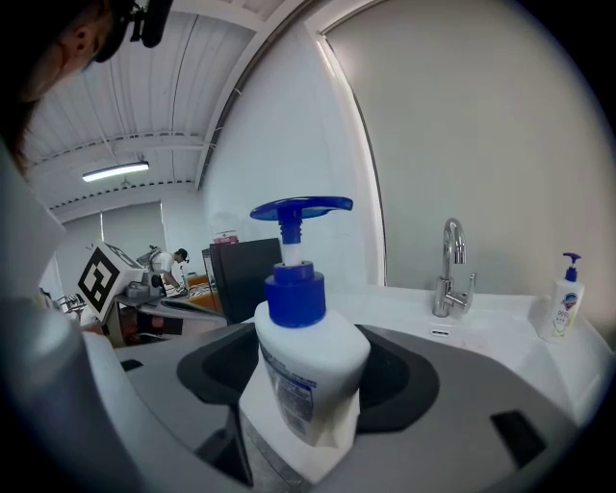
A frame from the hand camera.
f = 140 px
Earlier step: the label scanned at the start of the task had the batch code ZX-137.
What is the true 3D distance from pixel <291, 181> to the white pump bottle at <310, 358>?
766 mm
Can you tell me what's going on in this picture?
A wide-angle view shows a white bottle with a blue pump top at the gripper, with a sink and chrome faucet to the right and a person working in the room behind.
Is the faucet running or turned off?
No water can be seen coming from the faucet, so it looks turned off.
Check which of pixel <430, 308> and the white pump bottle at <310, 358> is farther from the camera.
pixel <430, 308>
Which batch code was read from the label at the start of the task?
The batch code was ZX-137.
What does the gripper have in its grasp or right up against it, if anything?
a white bottle with a blue pump
